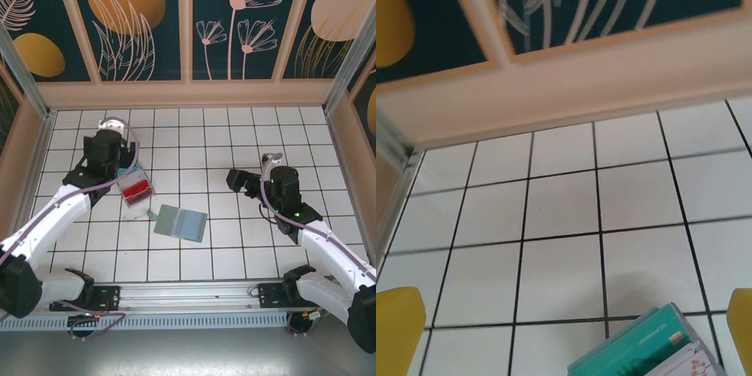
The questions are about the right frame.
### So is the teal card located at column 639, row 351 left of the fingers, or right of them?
right

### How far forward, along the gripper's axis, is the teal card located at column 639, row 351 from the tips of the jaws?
0.086 m

